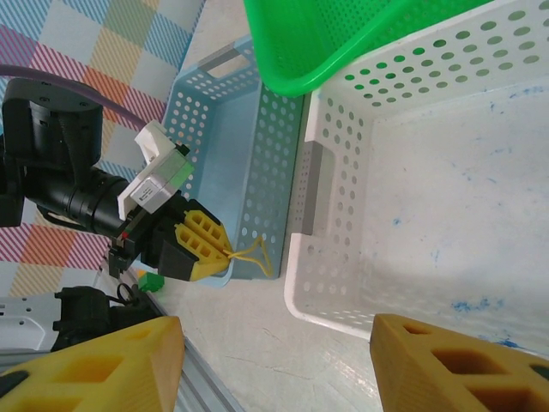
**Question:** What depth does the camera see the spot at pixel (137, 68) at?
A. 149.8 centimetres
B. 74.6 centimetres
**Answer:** B.

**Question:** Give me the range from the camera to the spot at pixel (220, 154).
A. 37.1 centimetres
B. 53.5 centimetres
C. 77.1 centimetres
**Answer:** B.

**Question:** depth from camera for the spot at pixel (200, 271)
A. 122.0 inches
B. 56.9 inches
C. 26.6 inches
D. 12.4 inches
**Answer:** D.

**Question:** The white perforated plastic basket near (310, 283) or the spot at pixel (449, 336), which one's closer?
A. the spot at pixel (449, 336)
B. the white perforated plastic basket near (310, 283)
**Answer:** A.

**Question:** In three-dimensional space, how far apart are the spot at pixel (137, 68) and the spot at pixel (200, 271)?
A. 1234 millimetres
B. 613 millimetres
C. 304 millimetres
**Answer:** B.

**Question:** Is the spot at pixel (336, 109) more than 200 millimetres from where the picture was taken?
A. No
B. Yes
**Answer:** B.

